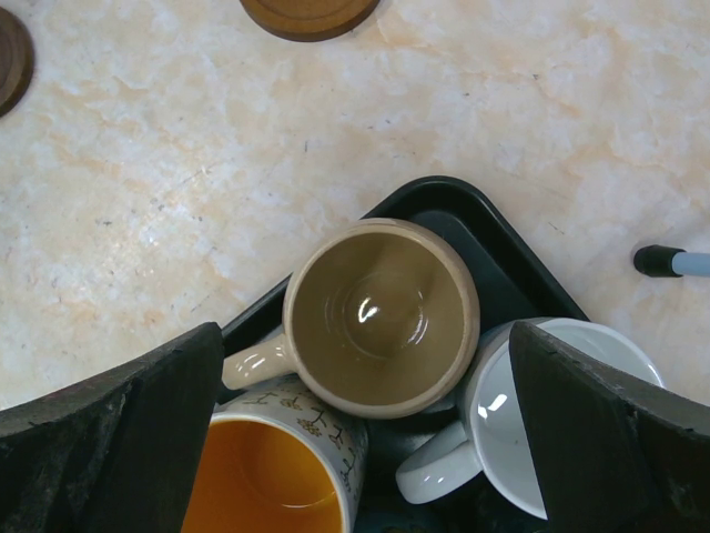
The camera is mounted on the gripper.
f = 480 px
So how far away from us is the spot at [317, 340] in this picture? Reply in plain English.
The camera is separated from the spot at [317, 340] by 9 inches.
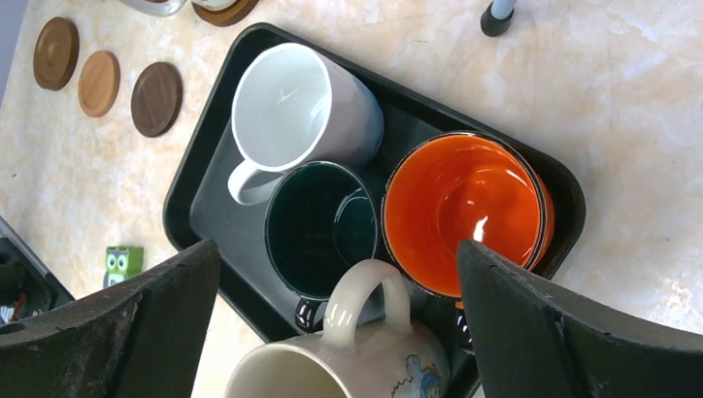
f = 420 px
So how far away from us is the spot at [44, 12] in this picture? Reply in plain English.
The camera is separated from the spot at [44, 12] by 26 inches.
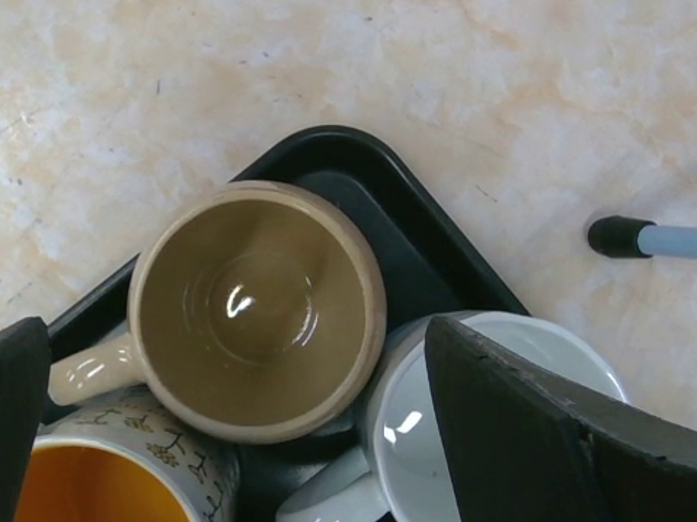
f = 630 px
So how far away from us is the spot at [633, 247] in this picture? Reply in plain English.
The camera is separated from the spot at [633, 247] by 12 inches.
